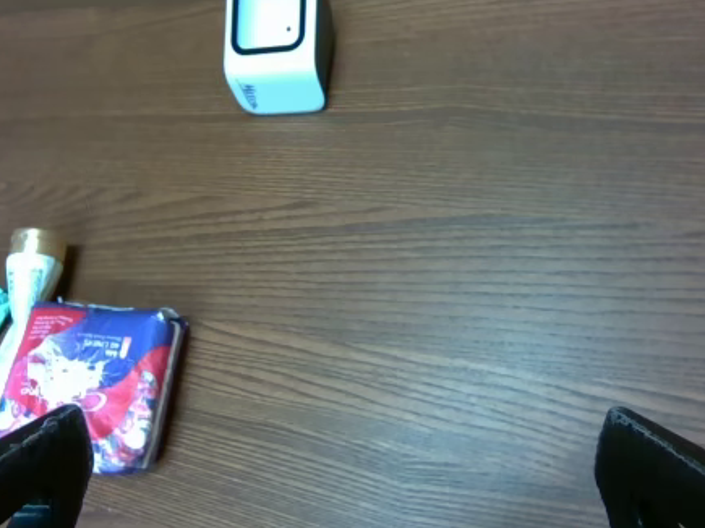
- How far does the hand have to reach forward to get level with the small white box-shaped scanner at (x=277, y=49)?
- approximately 0.423 m
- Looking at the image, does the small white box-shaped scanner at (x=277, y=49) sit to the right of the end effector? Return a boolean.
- false
